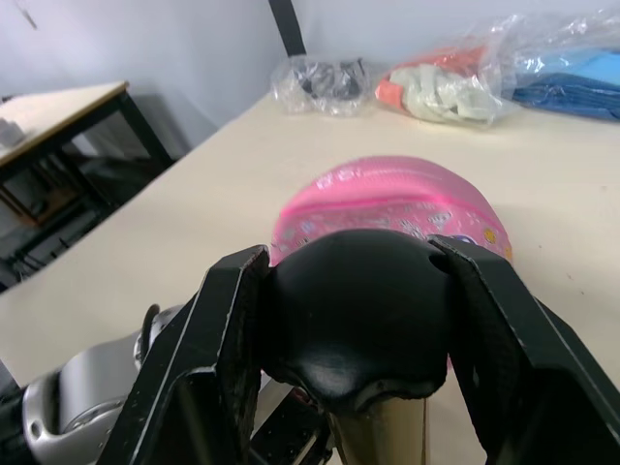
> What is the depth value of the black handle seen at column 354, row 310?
2.8 inches.
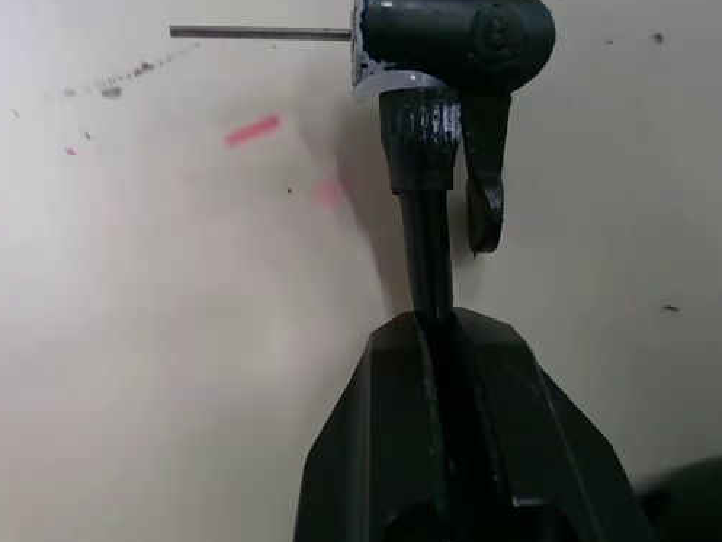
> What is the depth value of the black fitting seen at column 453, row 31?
3.2 inches.
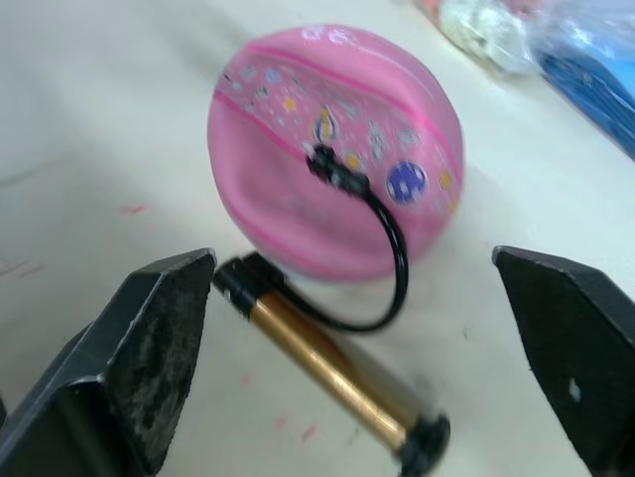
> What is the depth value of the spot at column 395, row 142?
9.0 inches.
